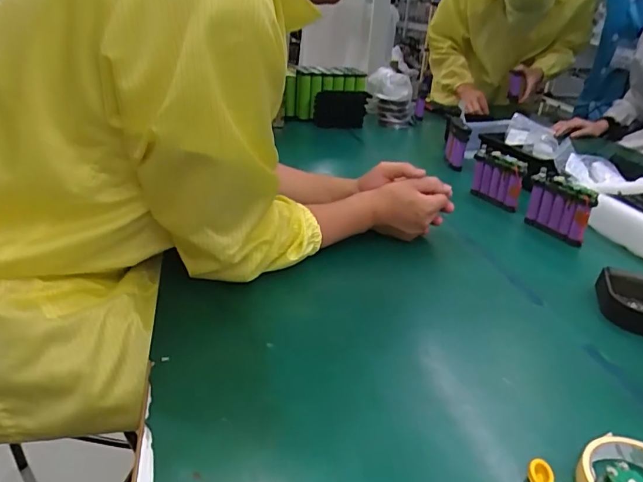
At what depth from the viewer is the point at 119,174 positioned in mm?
485

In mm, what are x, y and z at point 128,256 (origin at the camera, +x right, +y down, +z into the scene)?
(-234, 19, 565)

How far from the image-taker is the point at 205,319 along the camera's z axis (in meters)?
0.522

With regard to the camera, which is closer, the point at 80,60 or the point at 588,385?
the point at 80,60

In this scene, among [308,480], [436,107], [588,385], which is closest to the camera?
[308,480]

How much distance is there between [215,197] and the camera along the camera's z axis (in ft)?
1.608

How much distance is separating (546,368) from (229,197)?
14.68 inches

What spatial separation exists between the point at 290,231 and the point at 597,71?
5.335ft

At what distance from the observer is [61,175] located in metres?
0.457

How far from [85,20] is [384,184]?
1.439 ft

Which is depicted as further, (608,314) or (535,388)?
(608,314)

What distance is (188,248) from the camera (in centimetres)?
53.4

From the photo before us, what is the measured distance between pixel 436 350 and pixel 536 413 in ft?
0.358

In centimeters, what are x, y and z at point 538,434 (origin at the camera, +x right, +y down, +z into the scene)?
(19.0, 17.0, 40.5)

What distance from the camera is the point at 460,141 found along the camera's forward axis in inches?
41.35

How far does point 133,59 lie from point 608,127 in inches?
56.51

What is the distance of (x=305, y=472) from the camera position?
0.359 meters

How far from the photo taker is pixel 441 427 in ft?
1.326

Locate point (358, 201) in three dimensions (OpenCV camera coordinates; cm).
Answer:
(5.4, -5.8, 68.6)

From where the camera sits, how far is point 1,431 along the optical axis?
1.641 feet

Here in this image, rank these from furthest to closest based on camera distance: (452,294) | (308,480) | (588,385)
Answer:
(452,294), (588,385), (308,480)

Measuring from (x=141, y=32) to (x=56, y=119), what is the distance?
113 millimetres

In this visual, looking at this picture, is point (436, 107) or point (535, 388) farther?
point (436, 107)
